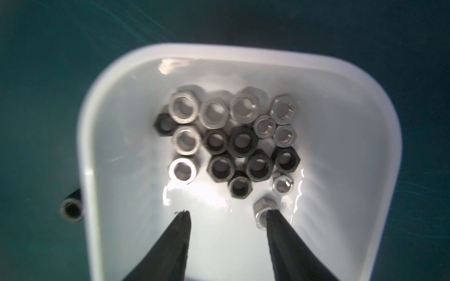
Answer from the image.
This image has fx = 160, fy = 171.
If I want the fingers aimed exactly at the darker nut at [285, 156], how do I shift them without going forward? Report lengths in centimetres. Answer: Correction is 5.4 cm to the right and 1.0 cm up.
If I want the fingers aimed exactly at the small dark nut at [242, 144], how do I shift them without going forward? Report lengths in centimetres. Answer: Correction is 1.6 cm to the right and 2.0 cm up.
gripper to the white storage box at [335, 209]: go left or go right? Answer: Right.
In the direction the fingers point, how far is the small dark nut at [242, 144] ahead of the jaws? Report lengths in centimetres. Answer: The small dark nut at [242, 144] is 6.0 cm ahead.
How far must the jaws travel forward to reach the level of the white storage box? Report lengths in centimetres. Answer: Roughly 3.1 cm.
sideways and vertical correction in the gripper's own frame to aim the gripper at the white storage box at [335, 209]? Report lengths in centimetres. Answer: Aligning the claw with the white storage box at [335, 209] in gripper coordinates takes 9.2 cm to the right and 2.1 cm down.
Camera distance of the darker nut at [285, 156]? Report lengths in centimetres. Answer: I'd say 14.1 cm.
